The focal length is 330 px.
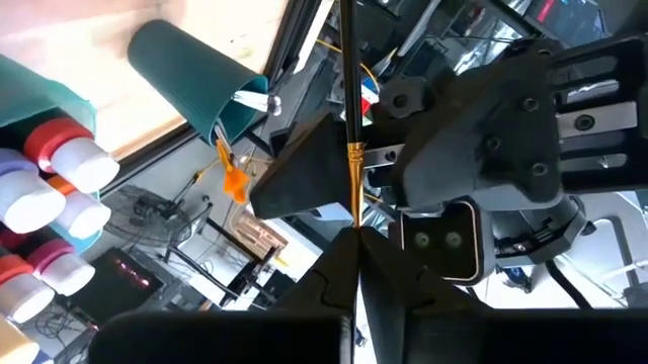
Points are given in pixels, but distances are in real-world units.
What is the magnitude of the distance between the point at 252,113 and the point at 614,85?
294 millimetres

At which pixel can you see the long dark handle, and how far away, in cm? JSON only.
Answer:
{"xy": [348, 61], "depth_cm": 9.8}

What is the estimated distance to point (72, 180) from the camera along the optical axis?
186mm

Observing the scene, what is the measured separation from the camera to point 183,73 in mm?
274

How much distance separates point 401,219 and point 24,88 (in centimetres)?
22.7

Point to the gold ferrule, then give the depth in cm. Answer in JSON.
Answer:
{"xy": [354, 206], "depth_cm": 10.4}

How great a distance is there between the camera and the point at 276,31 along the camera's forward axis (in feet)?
1.679

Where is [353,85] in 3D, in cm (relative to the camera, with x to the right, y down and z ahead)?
(0.7, -2.9, 9.9)

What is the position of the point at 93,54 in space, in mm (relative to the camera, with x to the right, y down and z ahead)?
(-191, -103, 260)

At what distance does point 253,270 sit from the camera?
132.62 inches

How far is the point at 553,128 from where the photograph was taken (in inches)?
4.63

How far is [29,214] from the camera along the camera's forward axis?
0.168 m

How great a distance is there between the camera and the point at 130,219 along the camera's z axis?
1.658m

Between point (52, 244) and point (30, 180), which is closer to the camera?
point (30, 180)

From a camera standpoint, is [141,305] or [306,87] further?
[306,87]

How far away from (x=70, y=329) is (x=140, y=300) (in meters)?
0.493

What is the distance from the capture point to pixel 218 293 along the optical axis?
331.2 centimetres

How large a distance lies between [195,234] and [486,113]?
3904 mm

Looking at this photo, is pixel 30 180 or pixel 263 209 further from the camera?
pixel 30 180
